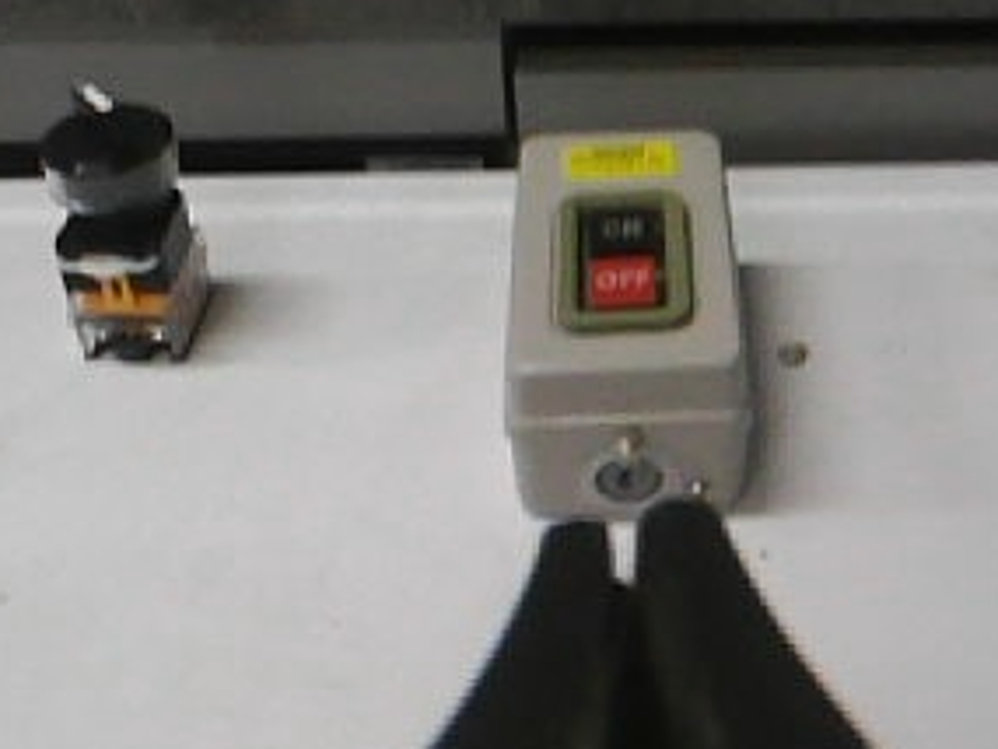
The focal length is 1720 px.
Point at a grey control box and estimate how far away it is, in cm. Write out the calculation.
Position in the image: (632, 372)
Opposite edges: (509, 325), (740, 325)
Apparent span = 740 - 509 = 231 px
Physical span ≈ 5.6 cm
Depth = focal length * physical span / apparent span = 1720 * 5.6 / 231 = 41.7 cm
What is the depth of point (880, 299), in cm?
50.0
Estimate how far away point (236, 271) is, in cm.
51.7
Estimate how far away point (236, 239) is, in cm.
53.1
